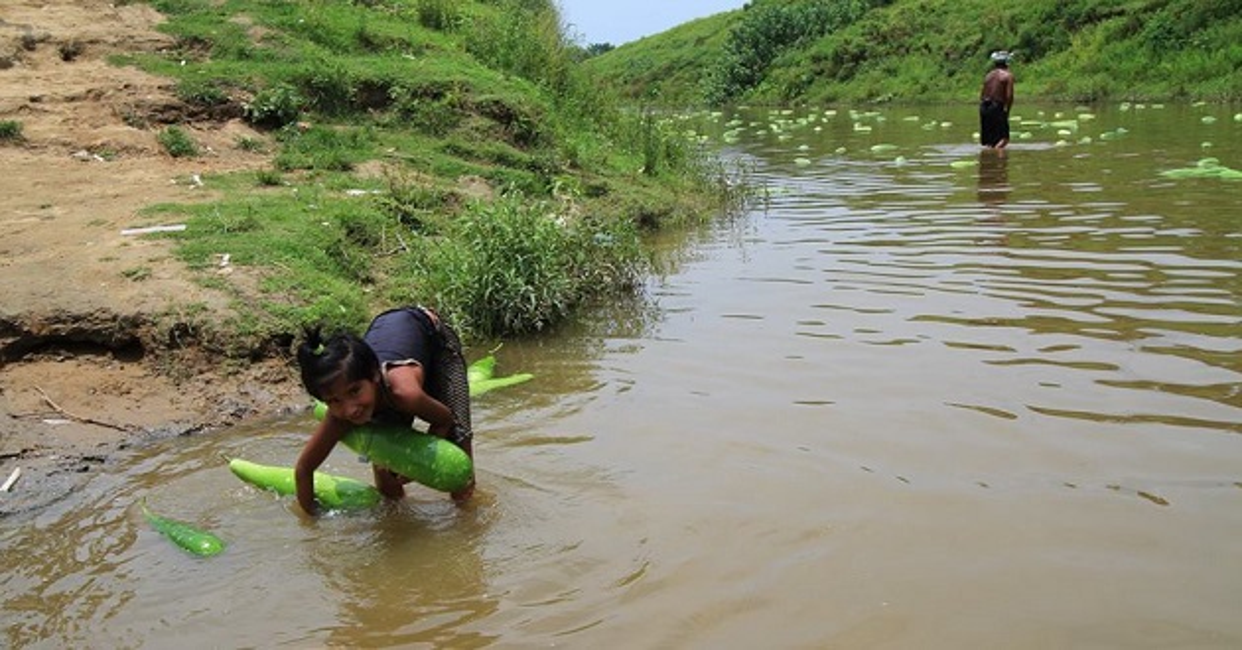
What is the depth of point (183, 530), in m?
3.867
